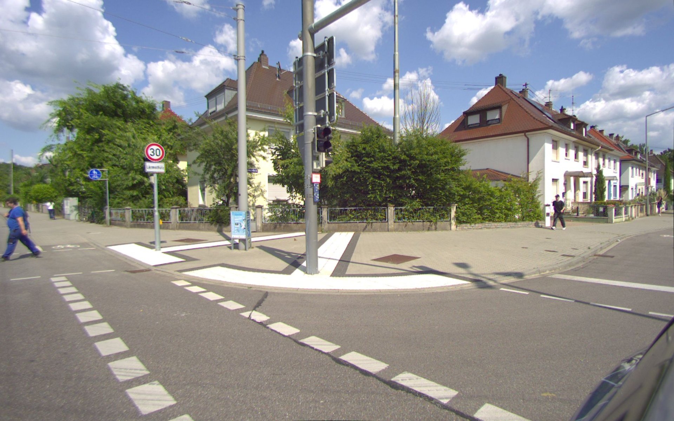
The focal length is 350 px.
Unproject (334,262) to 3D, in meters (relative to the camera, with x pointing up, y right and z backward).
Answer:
(-1.38, 0.05, -8.86)

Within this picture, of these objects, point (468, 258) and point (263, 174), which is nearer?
point (468, 258)

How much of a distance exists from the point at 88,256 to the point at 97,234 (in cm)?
621

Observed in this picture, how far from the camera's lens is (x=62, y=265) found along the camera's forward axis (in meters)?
8.87

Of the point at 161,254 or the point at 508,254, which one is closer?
the point at 508,254

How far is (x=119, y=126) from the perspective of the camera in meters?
24.6

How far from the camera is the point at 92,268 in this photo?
28.1 feet

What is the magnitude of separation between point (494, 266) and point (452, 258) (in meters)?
1.24

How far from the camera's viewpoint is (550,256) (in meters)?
9.57

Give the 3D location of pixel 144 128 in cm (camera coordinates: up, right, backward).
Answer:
(578, -1459, -2698)

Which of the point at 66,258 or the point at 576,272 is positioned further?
the point at 66,258

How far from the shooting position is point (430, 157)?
51.3ft

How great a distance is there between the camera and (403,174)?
16218 mm

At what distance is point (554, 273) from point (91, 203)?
26.2 meters

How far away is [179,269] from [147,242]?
6.22m

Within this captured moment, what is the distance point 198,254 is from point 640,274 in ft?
37.0

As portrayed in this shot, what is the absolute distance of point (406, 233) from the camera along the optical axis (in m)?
15.3

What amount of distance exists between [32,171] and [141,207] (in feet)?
134

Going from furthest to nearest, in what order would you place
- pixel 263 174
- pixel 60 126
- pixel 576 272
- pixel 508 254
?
pixel 60 126
pixel 263 174
pixel 508 254
pixel 576 272

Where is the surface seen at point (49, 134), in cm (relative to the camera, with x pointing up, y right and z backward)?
(500, -2045, -2518)

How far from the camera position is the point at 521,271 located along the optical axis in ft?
25.9

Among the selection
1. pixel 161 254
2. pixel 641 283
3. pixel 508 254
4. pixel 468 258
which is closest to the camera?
pixel 641 283

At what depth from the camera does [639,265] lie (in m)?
8.78
